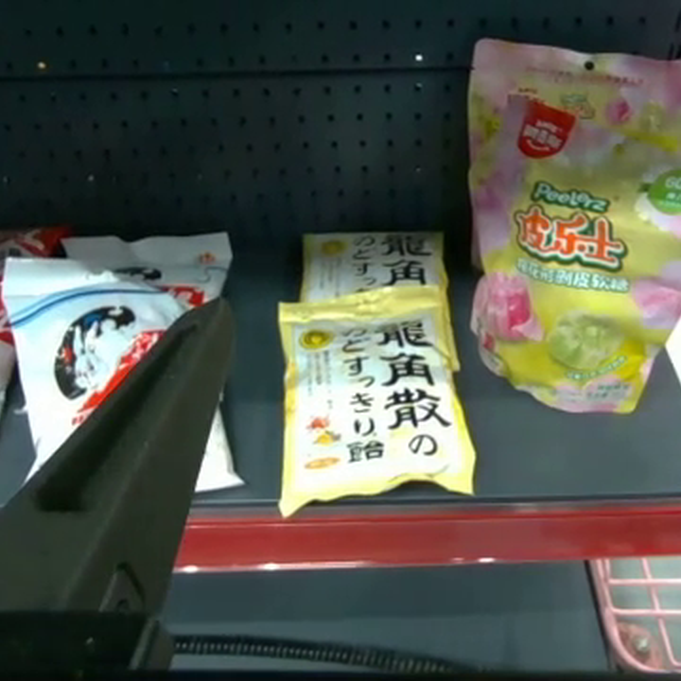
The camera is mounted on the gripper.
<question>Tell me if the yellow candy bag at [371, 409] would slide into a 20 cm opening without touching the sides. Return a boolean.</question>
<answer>True</answer>
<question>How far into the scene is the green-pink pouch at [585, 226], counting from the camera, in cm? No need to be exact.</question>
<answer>37 cm</answer>
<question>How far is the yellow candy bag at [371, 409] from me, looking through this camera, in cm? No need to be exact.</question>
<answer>42 cm</answer>
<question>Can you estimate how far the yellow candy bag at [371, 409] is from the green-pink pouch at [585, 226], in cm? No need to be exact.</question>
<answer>18 cm</answer>
